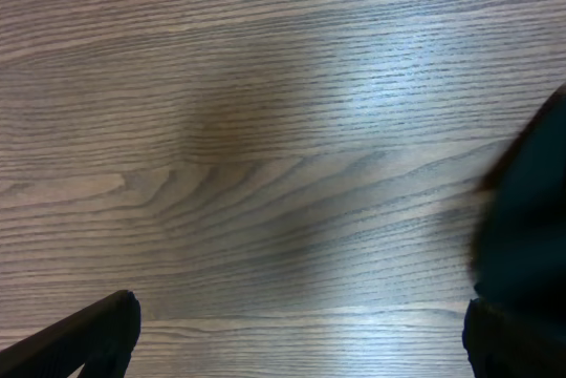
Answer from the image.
What is the lateral distance, with direction, from the gripper tips to the dark fabric @ <558, 261>? Use millimeters. Answer in JSON. Use signs: + is right. -> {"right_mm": 181}
Along the approach vector, what's the offset from the TCP to the dark fabric @ <558, 261>? Use millimeters. Answer in JSON. -> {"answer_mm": 122}
